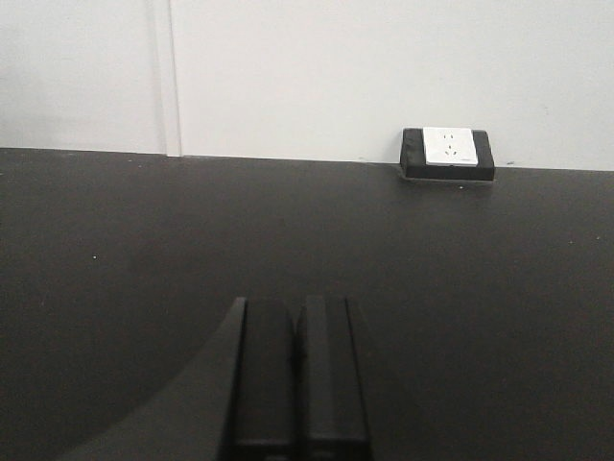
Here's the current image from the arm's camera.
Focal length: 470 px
In this image, the depth of the spot at pixel [195, 412] is roughly 7 cm.
The spot at pixel [387, 291] and the spot at pixel [29, 351] sit about 32 cm from each other.
The distance between the lens and the spot at pixel [387, 291] is 47 cm.
